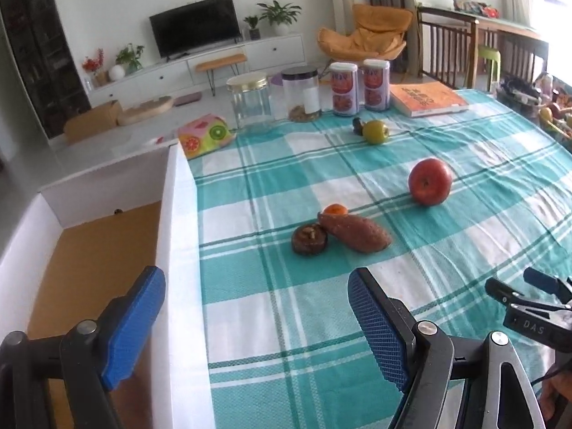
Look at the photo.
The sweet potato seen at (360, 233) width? Something like 3.8cm.
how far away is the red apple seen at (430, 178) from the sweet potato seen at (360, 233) I'd say 13.4cm.
